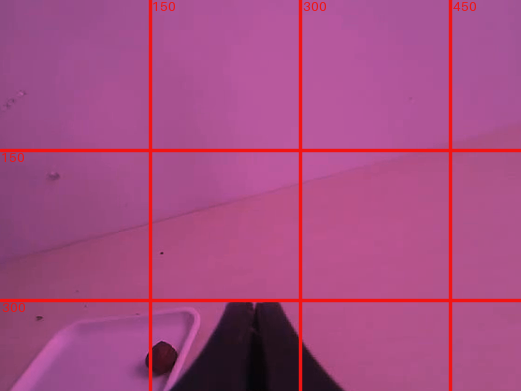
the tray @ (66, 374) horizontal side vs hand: Left
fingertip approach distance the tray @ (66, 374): 28.3 centimetres
